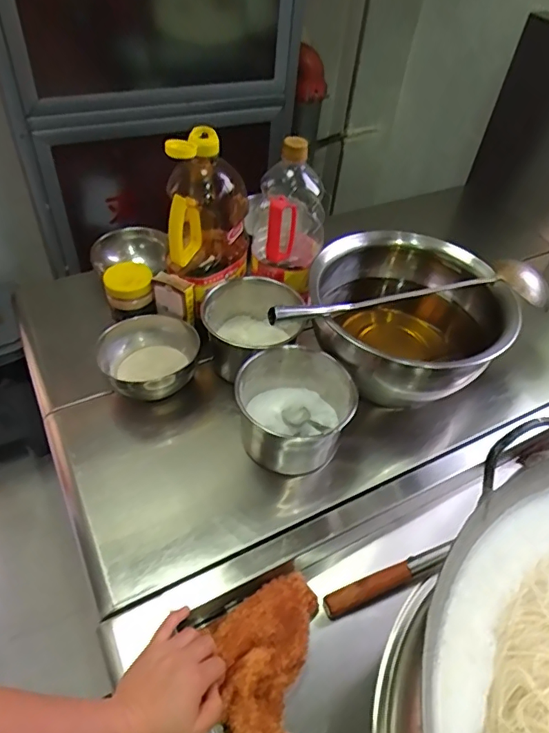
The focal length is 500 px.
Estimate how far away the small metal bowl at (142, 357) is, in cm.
73.4
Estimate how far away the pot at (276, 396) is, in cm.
66.7
